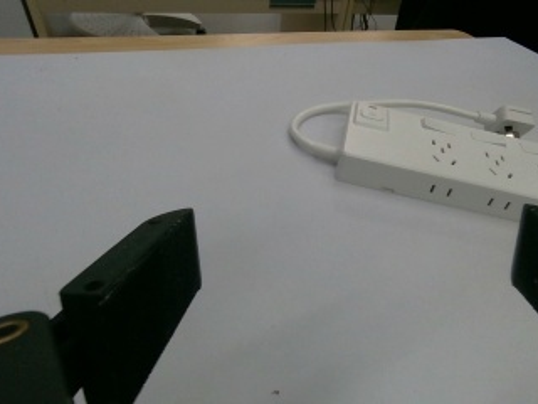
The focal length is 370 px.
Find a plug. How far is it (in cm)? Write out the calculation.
Location: (510, 122)
Edges: (478, 122), (533, 122)
Apparent span = 533 - 478 = 55 px
Real span ≈ 4.9 cm
Distance = focal length · real span / apparent span = 370 · 4.9 / 55 = 33.0 cm
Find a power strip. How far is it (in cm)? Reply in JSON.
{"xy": [422, 157], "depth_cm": 27.1}
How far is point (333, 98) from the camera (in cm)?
37.3
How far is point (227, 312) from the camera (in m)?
0.180
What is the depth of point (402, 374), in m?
0.170
